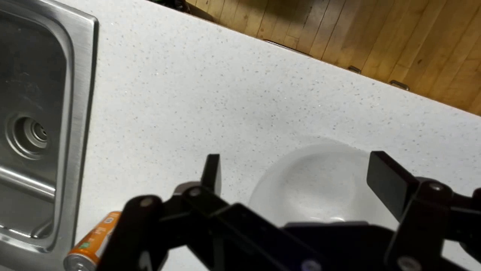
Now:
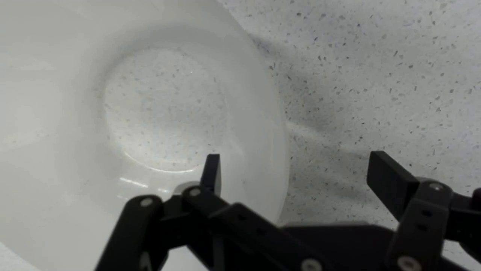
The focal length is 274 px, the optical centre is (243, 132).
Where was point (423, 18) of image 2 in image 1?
[470, 158]
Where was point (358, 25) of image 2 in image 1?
[436, 157]
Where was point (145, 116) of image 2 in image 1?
[308, 188]
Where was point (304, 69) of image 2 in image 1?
hidden
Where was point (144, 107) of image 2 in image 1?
[309, 184]
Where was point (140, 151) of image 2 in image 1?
[300, 206]
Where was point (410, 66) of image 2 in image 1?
[461, 178]
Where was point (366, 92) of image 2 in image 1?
hidden
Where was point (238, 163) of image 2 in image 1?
[356, 217]
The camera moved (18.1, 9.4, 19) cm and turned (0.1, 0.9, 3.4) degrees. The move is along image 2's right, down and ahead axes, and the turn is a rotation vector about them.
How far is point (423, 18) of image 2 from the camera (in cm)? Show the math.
Same point in image 1: (470, 158)
Lens distortion: small
Corrected for the turn = (470, 158) rotated by (-0.1, -0.9, -3.4) degrees = (464, 145)
Shift in y = 145 - 18 = 127 px
Pixels from centre = 145 - 132 = 13 px
Depth = (focal length * move down - pixels from centre * move ahead) / shift = (274 * 9.4 - 13 * 19) / 127 = (2575.6 - 247) / 127 = 2328.6 / 127 = 18.3 cm
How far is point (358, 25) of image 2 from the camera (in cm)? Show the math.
Same point in image 1: (436, 157)
Lens distortion: small
Corrected for the turn = (436, 157) rotated by (-0.1, -0.9, -3.4) degrees = (431, 146)
Shift in y = 146 - 25 = 121 px
Pixels from centre = 146 - 132 = 14 px
Depth = (focal length * move down - pixels from centre * move ahead) / shift = (274 * 9.4 - 14 * 19) / 121 = (2575.6 - 266) / 121 = 2309.6 / 121 = 19.1 cm
